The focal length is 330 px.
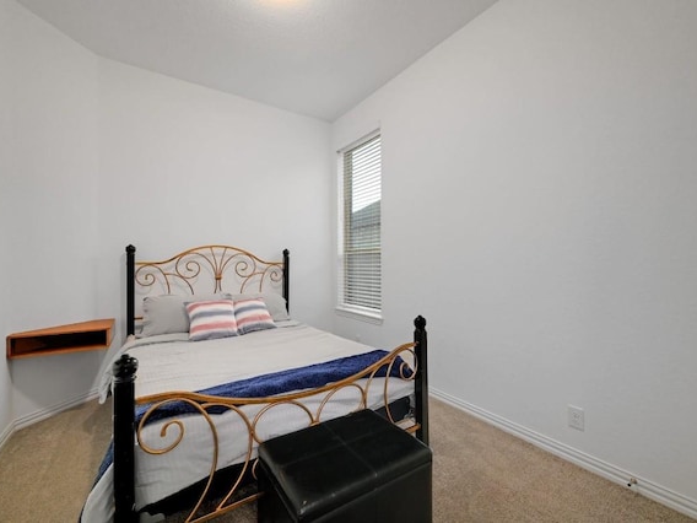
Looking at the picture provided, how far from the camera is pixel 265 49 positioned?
9.13ft

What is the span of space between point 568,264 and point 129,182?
355 cm

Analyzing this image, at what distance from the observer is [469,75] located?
2.50 meters

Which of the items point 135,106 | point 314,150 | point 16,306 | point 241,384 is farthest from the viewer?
point 314,150

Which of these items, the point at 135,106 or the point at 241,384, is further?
the point at 135,106

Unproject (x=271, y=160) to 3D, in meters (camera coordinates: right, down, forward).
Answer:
(-0.87, -1.15, 3.80)

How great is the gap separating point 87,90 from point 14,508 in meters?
2.96

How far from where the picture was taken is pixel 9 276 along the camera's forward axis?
7.53 feet

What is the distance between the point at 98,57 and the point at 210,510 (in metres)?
3.56

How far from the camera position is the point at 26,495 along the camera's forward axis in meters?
1.70

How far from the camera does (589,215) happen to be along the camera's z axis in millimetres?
1822

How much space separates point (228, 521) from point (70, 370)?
6.84 feet

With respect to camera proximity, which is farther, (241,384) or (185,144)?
(185,144)

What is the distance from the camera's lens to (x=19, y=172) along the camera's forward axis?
236 cm

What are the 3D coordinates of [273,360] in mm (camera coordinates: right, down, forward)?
(-459, 604, 2033)

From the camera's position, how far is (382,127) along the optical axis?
3365mm

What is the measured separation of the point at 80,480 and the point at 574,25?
12.3 ft

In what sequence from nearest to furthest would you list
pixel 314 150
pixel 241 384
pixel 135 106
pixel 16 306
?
pixel 241 384, pixel 16 306, pixel 135 106, pixel 314 150

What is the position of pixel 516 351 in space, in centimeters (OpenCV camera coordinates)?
(113, 61, 219)

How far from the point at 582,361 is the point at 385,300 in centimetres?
177

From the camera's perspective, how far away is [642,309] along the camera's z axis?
1620mm

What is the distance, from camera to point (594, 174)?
180cm

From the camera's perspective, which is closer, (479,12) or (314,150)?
(479,12)
